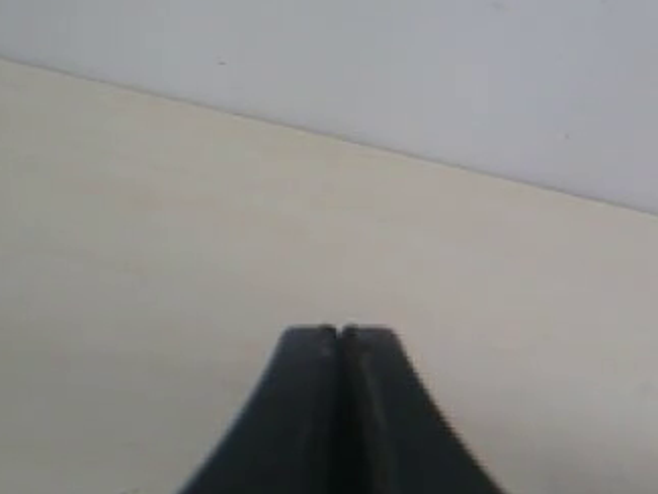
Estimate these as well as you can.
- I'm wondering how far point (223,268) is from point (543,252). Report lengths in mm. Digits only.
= 222
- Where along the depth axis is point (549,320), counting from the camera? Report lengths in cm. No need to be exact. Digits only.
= 58
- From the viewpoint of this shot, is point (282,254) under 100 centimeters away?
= yes
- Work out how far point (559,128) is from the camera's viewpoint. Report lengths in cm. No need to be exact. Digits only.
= 71
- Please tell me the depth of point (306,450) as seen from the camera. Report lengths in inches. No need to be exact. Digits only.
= 4
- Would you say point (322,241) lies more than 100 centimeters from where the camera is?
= no
